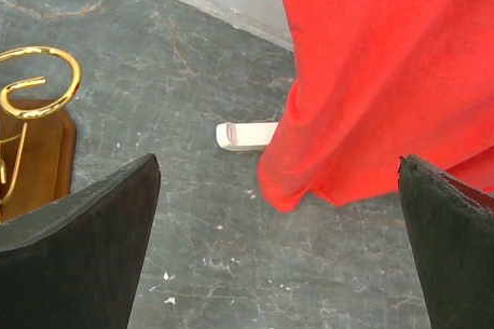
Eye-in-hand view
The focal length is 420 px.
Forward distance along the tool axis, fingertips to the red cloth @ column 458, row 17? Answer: 12.1 centimetres
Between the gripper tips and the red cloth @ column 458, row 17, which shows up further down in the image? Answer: the gripper tips
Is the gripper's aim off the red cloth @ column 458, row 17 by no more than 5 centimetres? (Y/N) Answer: N
